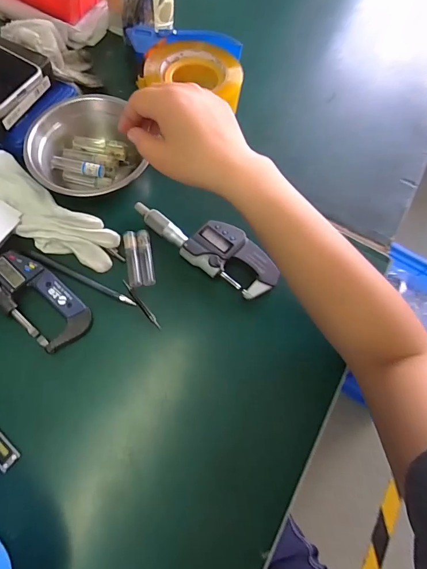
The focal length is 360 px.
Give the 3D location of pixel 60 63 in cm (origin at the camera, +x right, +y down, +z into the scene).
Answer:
(-18.8, -27.3, 41.2)

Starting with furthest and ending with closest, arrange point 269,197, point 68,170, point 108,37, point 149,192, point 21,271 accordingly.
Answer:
point 108,37, point 149,192, point 68,170, point 21,271, point 269,197

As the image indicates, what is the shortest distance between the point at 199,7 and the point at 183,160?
0.65 m

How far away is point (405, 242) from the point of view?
4.461ft

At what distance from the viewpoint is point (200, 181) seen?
0.926 ft

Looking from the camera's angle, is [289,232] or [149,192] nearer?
[289,232]

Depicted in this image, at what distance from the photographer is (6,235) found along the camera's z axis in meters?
0.34

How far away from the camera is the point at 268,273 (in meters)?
0.36

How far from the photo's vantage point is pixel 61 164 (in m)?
0.38

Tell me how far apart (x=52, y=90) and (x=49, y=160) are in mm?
84

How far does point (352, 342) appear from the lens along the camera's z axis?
0.29 meters

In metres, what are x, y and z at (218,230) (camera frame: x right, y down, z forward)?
(0.005, -0.056, 0.361)

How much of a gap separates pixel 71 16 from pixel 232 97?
0.868 ft

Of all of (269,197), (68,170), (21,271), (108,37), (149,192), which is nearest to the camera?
(269,197)

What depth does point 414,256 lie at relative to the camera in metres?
0.93

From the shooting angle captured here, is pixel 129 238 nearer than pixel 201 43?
Yes

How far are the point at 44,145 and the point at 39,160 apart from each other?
20 millimetres

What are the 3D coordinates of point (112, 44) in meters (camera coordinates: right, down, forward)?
(-0.142, -0.338, 0.473)

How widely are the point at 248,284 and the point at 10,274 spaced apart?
22.7cm

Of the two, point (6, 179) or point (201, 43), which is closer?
point (6, 179)

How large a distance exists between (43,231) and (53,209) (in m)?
0.03

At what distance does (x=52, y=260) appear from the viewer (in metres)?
0.35

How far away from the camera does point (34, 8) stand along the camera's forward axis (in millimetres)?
455
